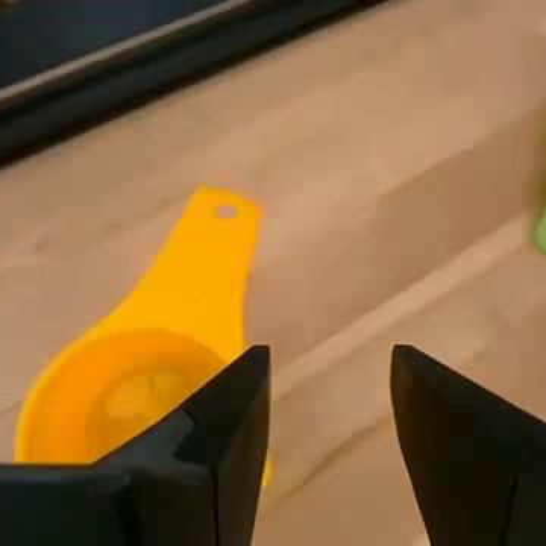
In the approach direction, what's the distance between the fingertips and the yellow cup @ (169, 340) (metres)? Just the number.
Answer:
0.06
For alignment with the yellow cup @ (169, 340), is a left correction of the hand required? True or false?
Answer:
True.
